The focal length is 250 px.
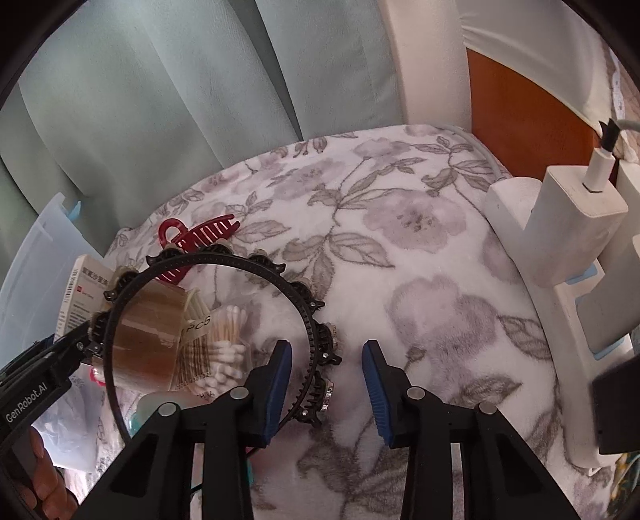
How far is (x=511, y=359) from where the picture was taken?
0.309 feet

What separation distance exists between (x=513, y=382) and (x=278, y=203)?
232 millimetres

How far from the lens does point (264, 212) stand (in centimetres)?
22.7

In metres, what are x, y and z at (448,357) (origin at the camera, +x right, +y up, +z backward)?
(0.062, -0.038, -0.108)

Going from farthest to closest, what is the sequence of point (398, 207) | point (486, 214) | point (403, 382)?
point (398, 207)
point (486, 214)
point (403, 382)

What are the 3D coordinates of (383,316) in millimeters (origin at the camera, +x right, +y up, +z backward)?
(33, -19, -132)

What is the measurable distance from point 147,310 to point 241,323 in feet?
0.202

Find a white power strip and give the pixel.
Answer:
(560, 320)

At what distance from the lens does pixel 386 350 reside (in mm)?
122

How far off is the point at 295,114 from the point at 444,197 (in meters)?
0.196

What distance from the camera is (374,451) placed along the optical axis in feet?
0.310

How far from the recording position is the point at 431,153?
0.202 meters

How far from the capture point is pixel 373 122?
0.833 ft

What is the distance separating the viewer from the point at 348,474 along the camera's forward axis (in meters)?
0.091

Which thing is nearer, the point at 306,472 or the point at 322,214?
the point at 306,472

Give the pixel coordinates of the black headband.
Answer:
[256, 280]

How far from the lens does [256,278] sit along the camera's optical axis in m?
0.181

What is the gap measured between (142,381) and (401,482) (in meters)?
0.156
